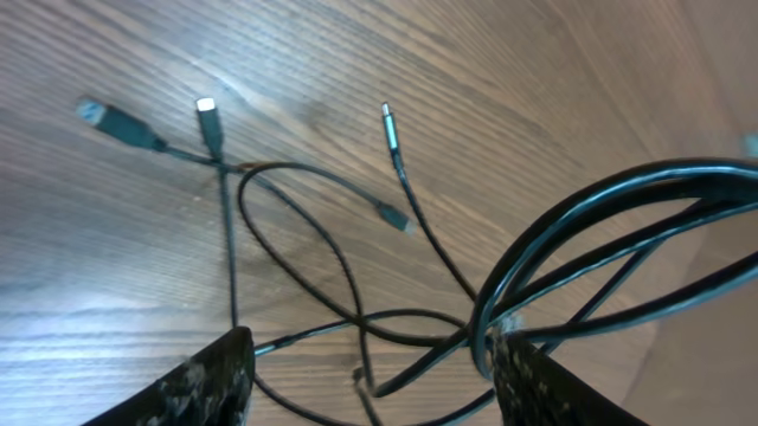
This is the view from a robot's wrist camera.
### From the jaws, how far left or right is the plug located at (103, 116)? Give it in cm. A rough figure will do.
16 cm left.

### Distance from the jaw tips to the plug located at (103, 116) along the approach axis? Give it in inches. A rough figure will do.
Around 6 in to go.

